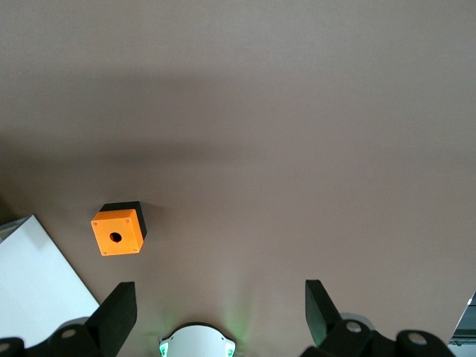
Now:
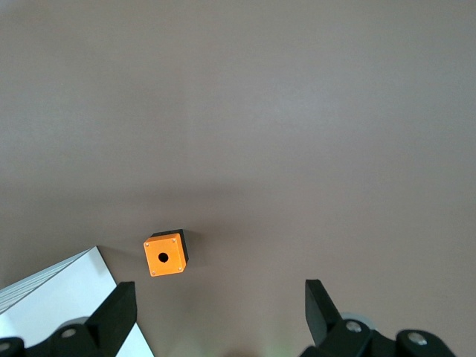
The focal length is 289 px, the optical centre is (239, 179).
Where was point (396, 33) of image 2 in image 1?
out of view
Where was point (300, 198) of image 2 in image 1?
[279, 175]
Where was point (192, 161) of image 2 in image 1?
[150, 122]
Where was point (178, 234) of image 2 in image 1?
[133, 210]
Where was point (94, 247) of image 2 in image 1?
[31, 216]
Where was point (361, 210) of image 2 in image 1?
[344, 193]
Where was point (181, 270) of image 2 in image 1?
[137, 250]
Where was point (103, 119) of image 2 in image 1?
[20, 53]
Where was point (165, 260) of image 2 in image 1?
[118, 240]
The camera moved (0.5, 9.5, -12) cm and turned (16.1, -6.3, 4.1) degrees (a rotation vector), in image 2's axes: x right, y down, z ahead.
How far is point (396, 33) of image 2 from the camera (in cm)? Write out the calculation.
In image 1: out of view, so can't triangulate
Depth ≈ 58.5 cm
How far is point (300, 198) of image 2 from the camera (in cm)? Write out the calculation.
In image 1: (279, 175)
Lens distortion: small
Corrected for the turn = (279, 175) rotated by (-16.1, 6.3, -4.1) degrees = (317, 255)
Disparity in y = 255 - 198 = 57 px
Pixels from centre = 255 - 179 = 76 px
Depth = (focal length · move down - pixels from centre · move ahead) / disparity = (289 · 9.5 - 76 · (-12)) / 57 = (2745.5 - (-912)) / 57 = 3657.5 / 57 = 64.2 cm
